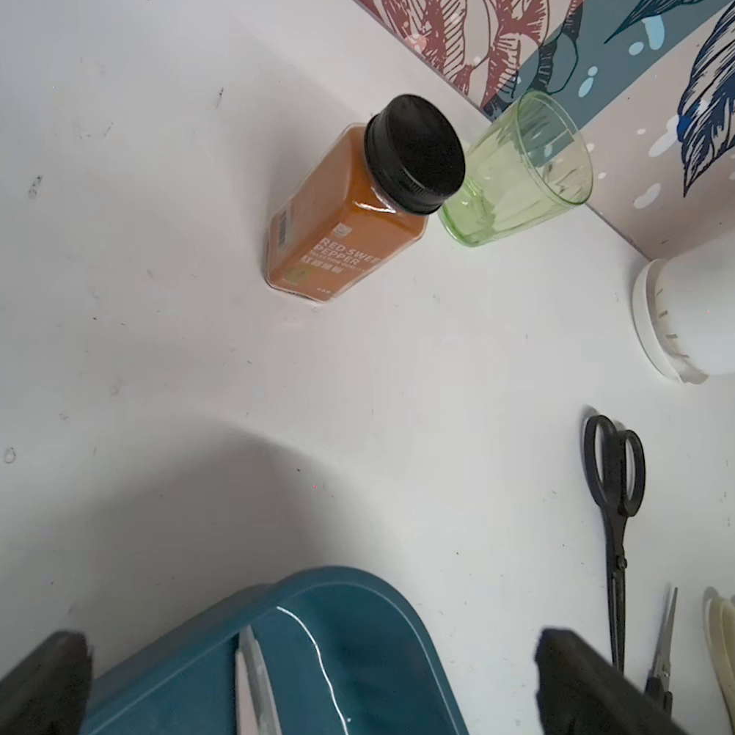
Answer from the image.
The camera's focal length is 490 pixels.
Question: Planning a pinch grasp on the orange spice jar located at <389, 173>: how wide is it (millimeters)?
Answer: Approximately 54 mm.

